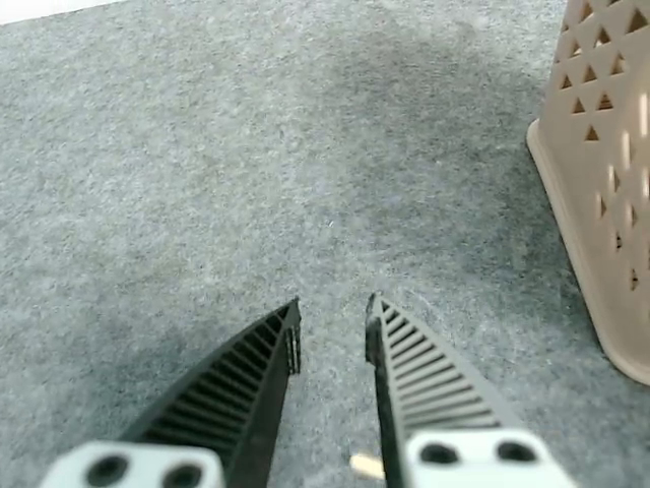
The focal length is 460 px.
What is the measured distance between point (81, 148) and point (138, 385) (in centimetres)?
17.0

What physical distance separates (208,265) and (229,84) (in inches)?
5.43

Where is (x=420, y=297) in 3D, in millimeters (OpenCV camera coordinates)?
(42, 23, 198)

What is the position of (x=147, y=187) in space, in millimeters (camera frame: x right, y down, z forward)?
(-101, -32, 264)

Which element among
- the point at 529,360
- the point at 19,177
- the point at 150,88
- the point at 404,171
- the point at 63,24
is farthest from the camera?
the point at 63,24

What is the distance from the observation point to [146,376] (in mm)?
201

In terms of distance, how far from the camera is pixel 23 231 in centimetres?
26.3

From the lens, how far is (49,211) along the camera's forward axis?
0.268m

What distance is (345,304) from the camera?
0.202 metres

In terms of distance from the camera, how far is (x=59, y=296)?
9.20 inches

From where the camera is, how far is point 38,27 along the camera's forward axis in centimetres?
37.8

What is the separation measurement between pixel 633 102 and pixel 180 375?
0.639 feet

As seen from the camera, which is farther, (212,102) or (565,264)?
(212,102)

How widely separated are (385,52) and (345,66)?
27 millimetres

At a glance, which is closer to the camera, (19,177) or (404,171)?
(404,171)

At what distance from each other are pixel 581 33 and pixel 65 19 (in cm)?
38.7

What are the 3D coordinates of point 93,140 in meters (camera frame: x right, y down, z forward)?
(-0.147, -0.066, 0.295)

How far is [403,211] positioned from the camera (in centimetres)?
22.3

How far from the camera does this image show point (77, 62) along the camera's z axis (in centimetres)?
34.6

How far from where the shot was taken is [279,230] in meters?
0.231

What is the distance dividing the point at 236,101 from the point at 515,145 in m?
0.169

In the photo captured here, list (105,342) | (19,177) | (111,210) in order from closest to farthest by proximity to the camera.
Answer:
(105,342) < (111,210) < (19,177)

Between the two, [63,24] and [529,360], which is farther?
[63,24]
